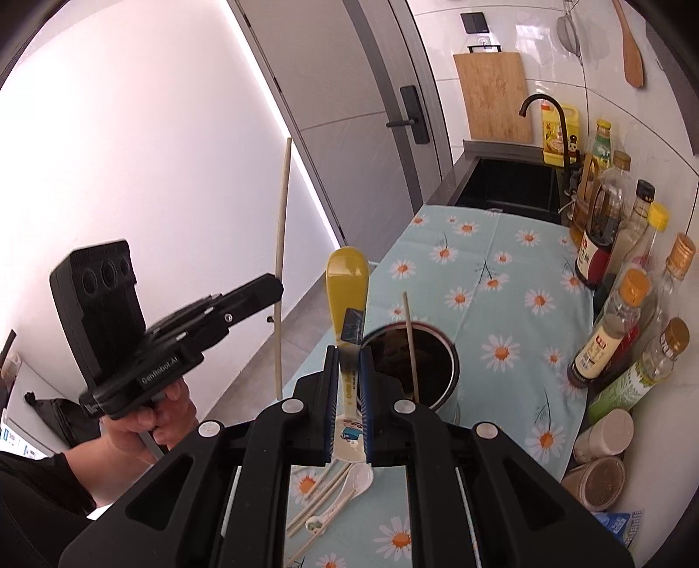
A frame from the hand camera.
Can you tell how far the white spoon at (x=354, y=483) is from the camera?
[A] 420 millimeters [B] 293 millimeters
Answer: B
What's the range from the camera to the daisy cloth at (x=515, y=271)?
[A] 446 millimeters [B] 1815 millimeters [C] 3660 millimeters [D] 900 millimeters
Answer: A
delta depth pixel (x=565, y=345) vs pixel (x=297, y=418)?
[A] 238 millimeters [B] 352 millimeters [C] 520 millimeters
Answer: A
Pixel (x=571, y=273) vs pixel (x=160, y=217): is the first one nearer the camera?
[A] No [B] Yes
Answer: B
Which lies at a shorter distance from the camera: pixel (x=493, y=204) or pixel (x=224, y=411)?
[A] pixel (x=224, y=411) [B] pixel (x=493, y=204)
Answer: B
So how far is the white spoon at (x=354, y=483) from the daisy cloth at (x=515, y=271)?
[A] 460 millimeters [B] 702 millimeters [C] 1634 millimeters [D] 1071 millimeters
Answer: A
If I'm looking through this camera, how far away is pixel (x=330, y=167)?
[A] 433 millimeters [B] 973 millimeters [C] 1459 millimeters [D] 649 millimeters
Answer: C
